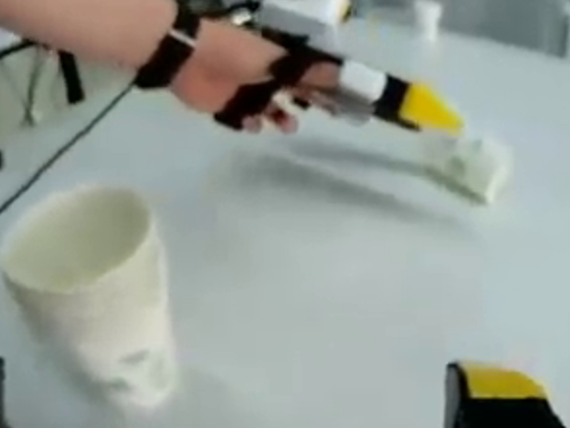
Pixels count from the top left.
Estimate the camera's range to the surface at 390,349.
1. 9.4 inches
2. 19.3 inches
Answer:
1
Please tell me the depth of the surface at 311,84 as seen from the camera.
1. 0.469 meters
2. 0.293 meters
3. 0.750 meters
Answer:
2
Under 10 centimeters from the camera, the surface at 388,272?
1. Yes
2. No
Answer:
2
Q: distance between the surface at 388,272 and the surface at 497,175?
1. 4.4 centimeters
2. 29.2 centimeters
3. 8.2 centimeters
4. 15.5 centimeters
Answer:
4
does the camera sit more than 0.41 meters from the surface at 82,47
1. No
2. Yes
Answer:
1
